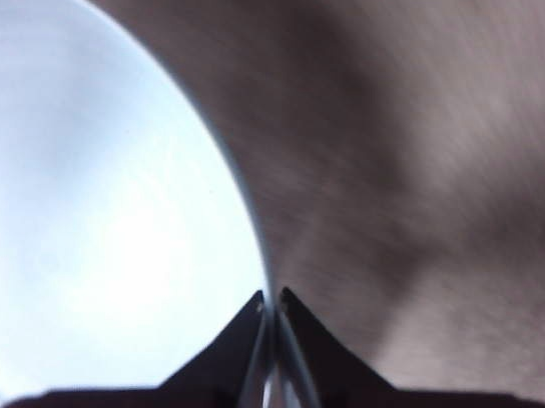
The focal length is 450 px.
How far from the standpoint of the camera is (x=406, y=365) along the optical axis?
0.150m

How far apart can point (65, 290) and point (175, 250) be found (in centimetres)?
5.3

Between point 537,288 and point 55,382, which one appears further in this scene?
point 55,382

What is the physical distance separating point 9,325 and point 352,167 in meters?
0.149

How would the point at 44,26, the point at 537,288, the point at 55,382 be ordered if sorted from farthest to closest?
the point at 55,382 → the point at 44,26 → the point at 537,288

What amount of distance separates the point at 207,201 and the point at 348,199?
0.162ft

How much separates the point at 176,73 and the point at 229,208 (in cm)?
8.8

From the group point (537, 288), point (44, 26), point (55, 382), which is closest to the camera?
point (537, 288)

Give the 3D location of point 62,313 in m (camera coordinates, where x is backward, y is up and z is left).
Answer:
(-0.174, -0.042, 0.081)

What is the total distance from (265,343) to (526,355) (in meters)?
0.079

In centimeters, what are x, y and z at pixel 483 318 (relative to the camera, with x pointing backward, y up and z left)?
(-13.6, -3.5, -6.4)

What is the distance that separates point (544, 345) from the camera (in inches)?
5.03

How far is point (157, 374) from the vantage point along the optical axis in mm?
159

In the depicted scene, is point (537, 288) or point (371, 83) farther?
point (371, 83)

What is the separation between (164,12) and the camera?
200mm

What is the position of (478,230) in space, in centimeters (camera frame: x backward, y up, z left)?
(-13.5, -0.8, -6.2)

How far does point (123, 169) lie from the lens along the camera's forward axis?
15.4cm

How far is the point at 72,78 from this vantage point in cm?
15.2

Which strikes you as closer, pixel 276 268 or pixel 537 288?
pixel 537 288

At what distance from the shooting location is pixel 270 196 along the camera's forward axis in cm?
17.6

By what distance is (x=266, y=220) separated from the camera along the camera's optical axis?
0.178 m

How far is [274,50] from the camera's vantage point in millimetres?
170

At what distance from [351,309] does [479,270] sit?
4.5 centimetres
